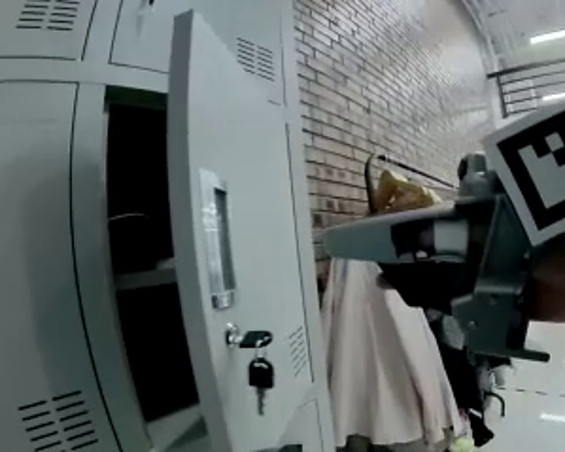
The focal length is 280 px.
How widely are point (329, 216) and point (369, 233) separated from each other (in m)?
0.926

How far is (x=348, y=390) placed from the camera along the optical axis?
70.2 centimetres

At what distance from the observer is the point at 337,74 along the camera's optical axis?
4.155 ft

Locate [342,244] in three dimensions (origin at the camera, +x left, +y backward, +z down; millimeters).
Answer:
(-42, -197, 12)

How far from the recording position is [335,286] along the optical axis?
0.832 metres

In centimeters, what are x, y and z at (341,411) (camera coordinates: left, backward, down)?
(-15.4, -68.1, 52.1)

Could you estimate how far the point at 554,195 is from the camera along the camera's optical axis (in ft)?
0.362

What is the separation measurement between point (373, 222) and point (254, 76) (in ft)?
1.179

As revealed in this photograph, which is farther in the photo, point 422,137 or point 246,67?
point 422,137

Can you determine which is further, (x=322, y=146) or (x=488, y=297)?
(x=322, y=146)

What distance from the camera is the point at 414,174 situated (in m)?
1.166

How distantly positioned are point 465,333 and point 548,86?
490.0 centimetres

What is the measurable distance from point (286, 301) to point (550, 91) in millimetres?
4880

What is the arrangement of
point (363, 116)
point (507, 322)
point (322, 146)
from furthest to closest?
point (363, 116)
point (322, 146)
point (507, 322)

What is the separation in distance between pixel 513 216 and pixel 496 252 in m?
0.022

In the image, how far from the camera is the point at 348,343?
0.747 m

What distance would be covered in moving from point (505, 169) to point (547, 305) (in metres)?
0.098

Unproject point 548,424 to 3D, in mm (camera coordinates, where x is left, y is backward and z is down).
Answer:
(-1607, -968, 1108)

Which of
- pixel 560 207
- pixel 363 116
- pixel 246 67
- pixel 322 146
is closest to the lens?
pixel 560 207

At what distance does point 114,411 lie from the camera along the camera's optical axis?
247 millimetres

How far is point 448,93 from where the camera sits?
7.109ft

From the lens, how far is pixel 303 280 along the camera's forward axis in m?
0.437

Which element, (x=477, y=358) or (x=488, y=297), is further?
(x=477, y=358)
